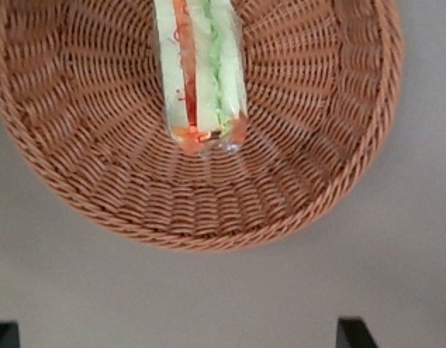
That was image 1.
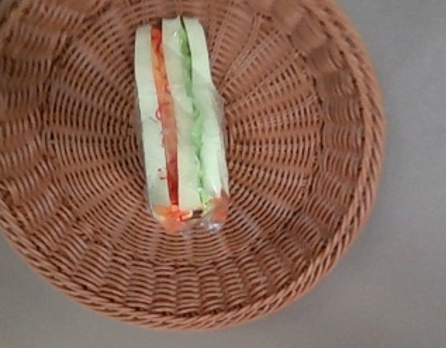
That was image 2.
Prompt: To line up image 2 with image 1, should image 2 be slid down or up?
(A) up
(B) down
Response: A

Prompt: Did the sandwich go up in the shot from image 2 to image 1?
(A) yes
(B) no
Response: A

